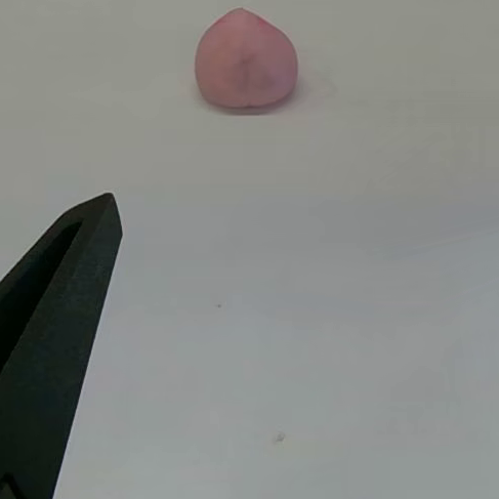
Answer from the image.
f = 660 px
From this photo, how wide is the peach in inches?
2.5 inches
